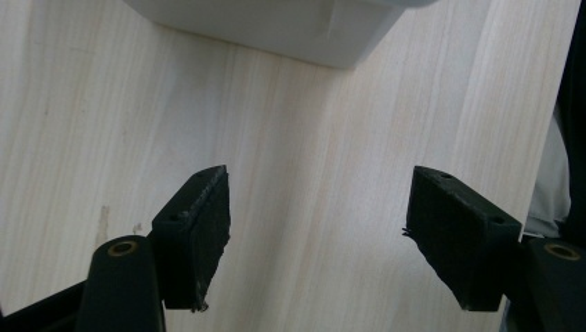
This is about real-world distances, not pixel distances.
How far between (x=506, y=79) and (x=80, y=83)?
0.297 meters

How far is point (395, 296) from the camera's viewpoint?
0.211 meters

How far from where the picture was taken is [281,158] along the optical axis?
0.210 m

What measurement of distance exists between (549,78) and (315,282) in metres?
0.213

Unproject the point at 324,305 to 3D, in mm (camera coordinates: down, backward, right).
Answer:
(99, -213, 22)

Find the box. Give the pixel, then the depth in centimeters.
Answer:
(275, 28), 16.1 centimeters

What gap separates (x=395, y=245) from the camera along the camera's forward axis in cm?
21.0

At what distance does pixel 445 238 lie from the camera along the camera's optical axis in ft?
0.273

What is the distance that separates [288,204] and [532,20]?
0.208 meters

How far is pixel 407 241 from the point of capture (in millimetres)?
209

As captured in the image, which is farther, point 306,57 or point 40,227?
point 40,227

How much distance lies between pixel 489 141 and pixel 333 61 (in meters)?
0.121

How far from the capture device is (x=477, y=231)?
7.1 centimetres

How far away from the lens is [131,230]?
0.215 metres

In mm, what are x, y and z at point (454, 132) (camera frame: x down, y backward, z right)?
(-23, -205, 111)

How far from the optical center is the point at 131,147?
213 millimetres
